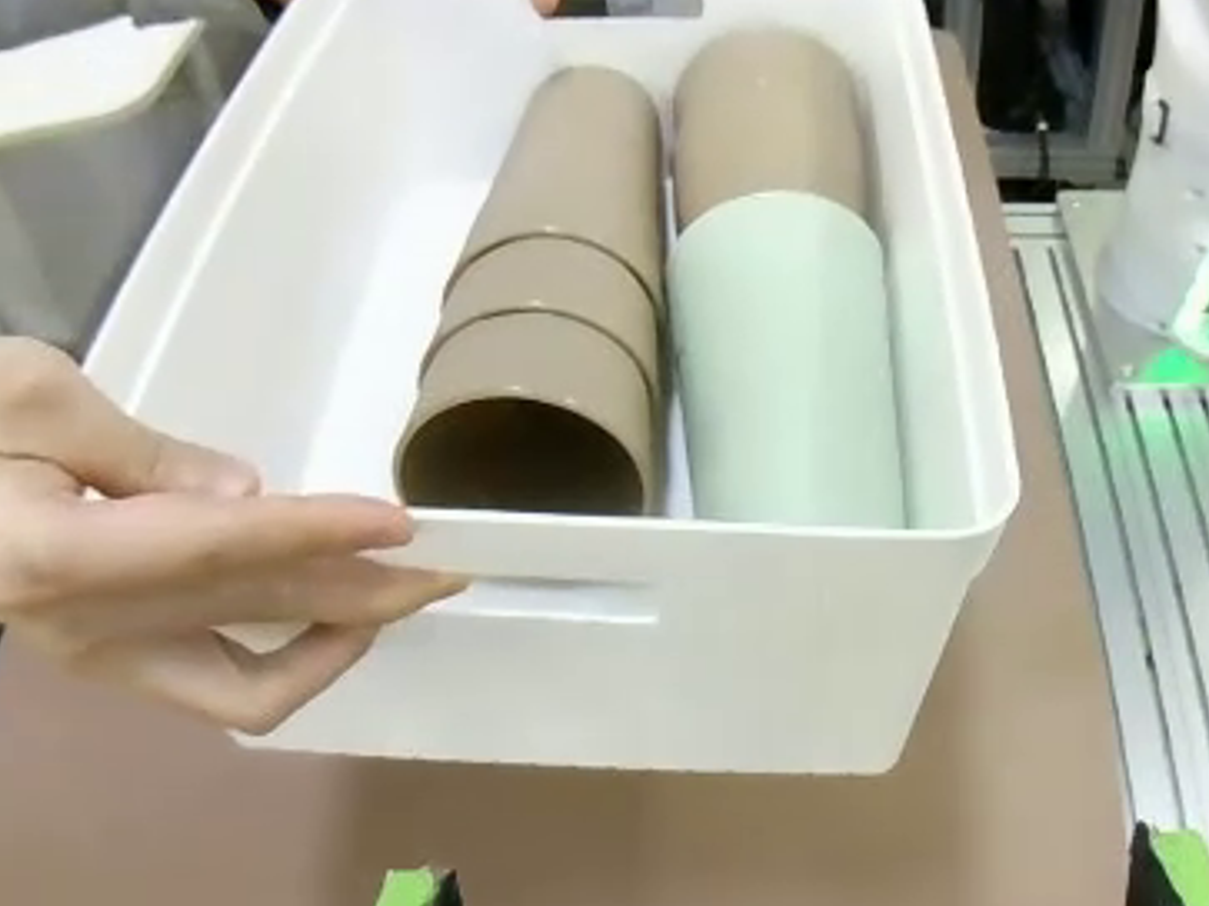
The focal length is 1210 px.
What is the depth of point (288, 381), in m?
0.44
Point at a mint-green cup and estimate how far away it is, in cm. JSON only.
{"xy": [781, 271], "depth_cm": 41.0}
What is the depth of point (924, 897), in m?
0.51
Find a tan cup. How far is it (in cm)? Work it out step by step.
Location: (764, 104)
Edges: (674, 134), (860, 120)
Size in the image = √((860 − 674)² + (134 − 120)²) = 187 px
Real size ≈ 7.8 cm
Depth = focal length × real size ÷ size in the image = 1210 × 7.8 ÷ 187 = 50.5 cm
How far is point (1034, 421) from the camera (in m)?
0.68
